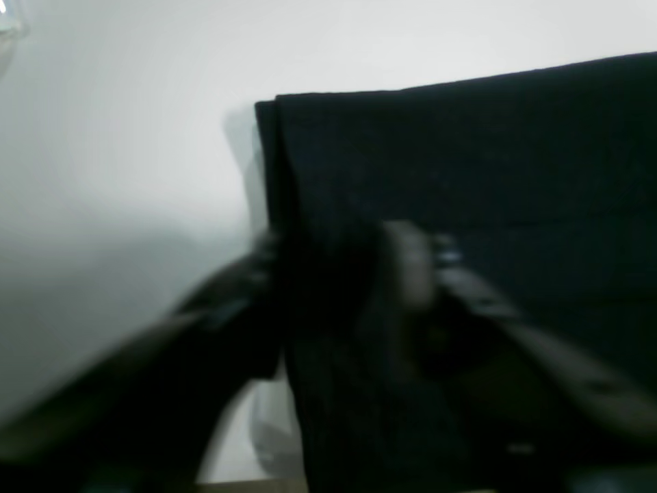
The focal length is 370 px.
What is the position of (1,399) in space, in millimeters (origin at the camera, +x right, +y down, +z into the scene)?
(-173, 81, 202)

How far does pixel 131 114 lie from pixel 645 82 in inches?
8.89

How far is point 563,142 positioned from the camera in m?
0.14

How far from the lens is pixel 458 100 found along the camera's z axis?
0.480 feet

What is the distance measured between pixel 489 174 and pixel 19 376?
0.25 metres

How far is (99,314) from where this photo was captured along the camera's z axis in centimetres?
19.4

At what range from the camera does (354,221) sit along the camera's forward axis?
0.14 metres

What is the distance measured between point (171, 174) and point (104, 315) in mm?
80

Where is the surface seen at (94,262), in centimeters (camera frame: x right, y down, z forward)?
(-11.8, 0.8, 19.3)

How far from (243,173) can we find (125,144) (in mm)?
62

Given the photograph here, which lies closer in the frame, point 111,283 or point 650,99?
point 650,99

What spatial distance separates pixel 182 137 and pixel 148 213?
4.1cm

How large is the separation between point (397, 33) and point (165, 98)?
0.11 m

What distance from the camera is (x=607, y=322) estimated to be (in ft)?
0.45

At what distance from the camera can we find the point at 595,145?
140mm

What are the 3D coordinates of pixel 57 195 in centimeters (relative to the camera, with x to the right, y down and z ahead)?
(-13.7, -2.6, 19.4)

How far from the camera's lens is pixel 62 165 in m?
0.19

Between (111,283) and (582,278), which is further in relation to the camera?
(111,283)

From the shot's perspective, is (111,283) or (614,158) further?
(111,283)

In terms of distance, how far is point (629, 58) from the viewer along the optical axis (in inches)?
5.71

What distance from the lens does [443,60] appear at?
6.38 inches
